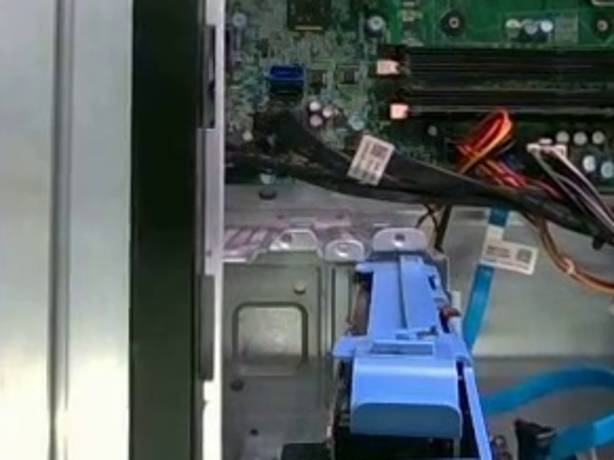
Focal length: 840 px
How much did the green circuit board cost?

Can't tell from the photo.

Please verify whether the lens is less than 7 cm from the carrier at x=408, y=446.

no

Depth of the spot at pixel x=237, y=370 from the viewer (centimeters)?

42.4

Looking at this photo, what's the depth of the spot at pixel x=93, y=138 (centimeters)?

41.9

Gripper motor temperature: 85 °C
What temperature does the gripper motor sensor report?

The gripper motor sensor reports 85 °C.

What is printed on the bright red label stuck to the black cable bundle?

The label on the black cable bundle is white, not red, and its print is too blurry to read.

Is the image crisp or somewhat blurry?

Somewhat blurry

